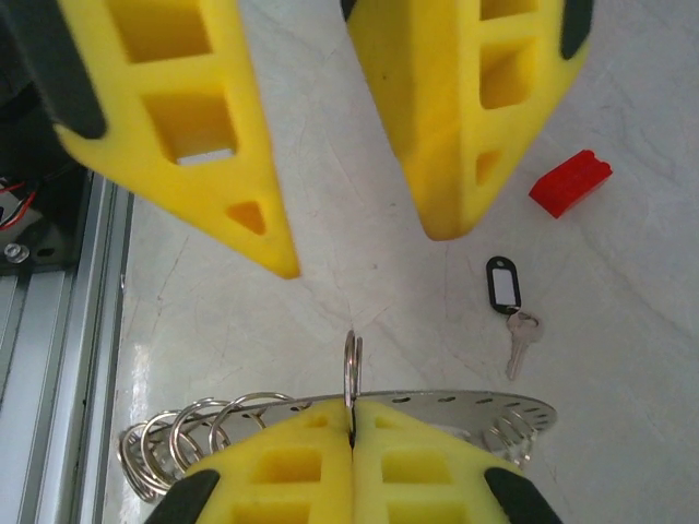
**which of the black-headed key located at (504,288) and pixel (617,126) does the camera see from farther away
Reply in plain English.**
Farther: pixel (617,126)

**How far is the red block located at (570,183) from where the picture was taken? Reply in plain English.**
0.345 m from the camera.

**delta depth pixel (364,261) vs pixel (188,191)? Reply in plain English.**
Depth difference is 0.256 m.

**What's the camera's distance to pixel (169,248)? Reply in plain English.**
0.310 m or so.

**quick q: pixel (177,268) farther from cam than pixel (560,152)?**
No

